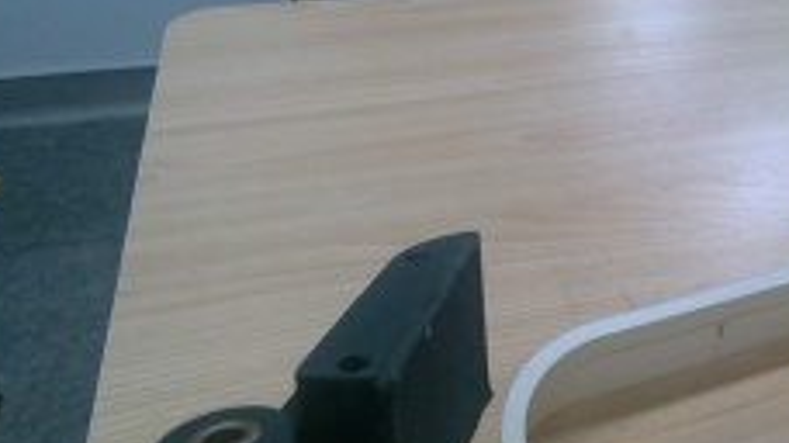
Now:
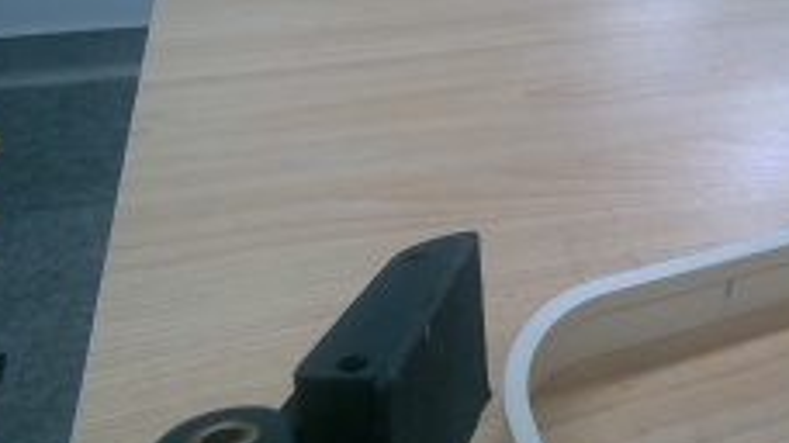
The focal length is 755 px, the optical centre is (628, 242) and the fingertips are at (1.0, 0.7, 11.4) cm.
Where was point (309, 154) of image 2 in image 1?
[313, 199]
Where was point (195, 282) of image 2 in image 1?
[201, 327]
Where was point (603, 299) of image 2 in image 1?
[602, 340]
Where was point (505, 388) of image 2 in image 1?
[503, 427]
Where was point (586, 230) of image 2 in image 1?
[583, 272]
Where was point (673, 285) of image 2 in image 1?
[668, 326]
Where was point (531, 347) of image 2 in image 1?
[529, 387]
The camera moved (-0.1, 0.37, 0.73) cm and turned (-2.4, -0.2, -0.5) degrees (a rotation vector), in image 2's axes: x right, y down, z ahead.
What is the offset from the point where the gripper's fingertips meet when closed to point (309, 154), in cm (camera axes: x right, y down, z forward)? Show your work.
Match in image 1: (313, 199)
Lens distortion: small
With the camera's turn undone = (313, 199) rotated by (2.4, 0.2, 0.5) degrees = (316, 165)
Shift in y = 165 - 154 = 11 px
Pixels from centre = 165 - 242 = -77 px
Depth = (focal length * move down - pixels from centre * move ahead) / shift = (755 * 0.37 - (-77) * 0.73) / 11 = (279.35 - (-56.21)) / 11 = 335.56 / 11 = 30.5 cm
Right of the camera = (x - centre x) * depth / focal length = (309 - 628) * 30.5 / 755 = -12.9 cm
Down from the camera = (y - centre y) * depth / focal length = (154 - 242) * 30.5 / 755 = -3.6 cm
Offset = (right, down, depth) - fingertips = (-12.9, -3.6, 30.5) - (1.0, 0.7, 11.4) = (-13.9, -4.3, 19.1) cm
Between the fingers? no
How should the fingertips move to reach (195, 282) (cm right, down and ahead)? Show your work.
Match in image 1: (201, 327)
Lens distortion: small
With the camera's turn undone = (201, 327) rotated by (2.4, 0.2, 0.5) degrees = (205, 291)
Shift in x = 205 - 195 = 10 px
Pixels from centre = 205 - 628 = -423 px
Depth = (focal length * move right - pixels from centre * move ahead) / shift = (755 * (-0.1) - (-423) * 0.73) / 10 = (-75.5 - (-308.79)) / 10 = 233.29 / 10 = 23.3 cm
Right of the camera = (x - centre x) * depth / focal length = (195 - 628) * 23.3 / 755 = -13.4 cm
Down from the camera = (y - centre y) * depth / focal length = (282 - 242) * 23.3 / 755 = 1.2 cm
Offset = (right, down, depth) - fingertips = (-13.4, 1.2, 23.3) - (1.0, 0.7, 11.4) = (-14.4, 0.5, 11.9) cm
Between the fingers? no
